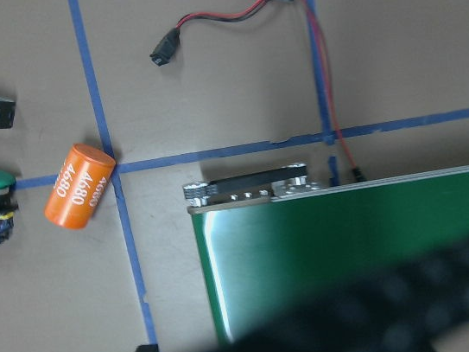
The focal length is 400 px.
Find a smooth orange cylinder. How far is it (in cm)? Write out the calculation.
Pixel: (83, 179)
Opposite edges: (61, 226), (96, 149)
Size in the image = sqrt((96 - 61)**2 + (226 - 149)**2) = 85 px
True size ~ 8.9 cm
Distance = focal length * true size / size in the image = 400 * 8.9 / 85 = 41.9 cm
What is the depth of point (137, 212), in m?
0.457
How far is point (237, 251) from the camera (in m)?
0.384
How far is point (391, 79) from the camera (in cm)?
42.3
